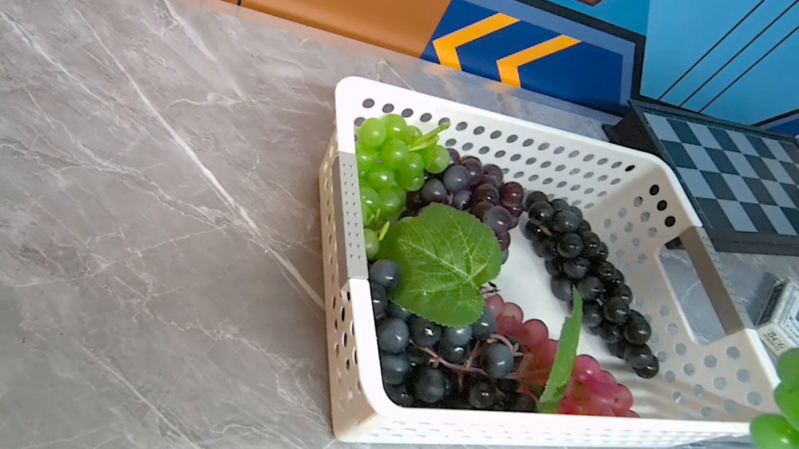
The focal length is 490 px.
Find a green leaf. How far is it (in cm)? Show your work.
Location: (445, 250)
Edges: (381, 240), (487, 282)
Apparent size = sqrt((487 - 381)^2 + (282 - 240)^2) = 114 px
True size: about 6.7 cm
Depth = focal length * true size / apparent size = 490 * 6.7 / 114 = 28.8 cm
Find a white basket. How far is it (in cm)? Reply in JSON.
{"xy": [709, 391], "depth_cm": 34.9}
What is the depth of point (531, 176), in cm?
41.2
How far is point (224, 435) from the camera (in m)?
0.268
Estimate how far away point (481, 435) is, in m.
0.287
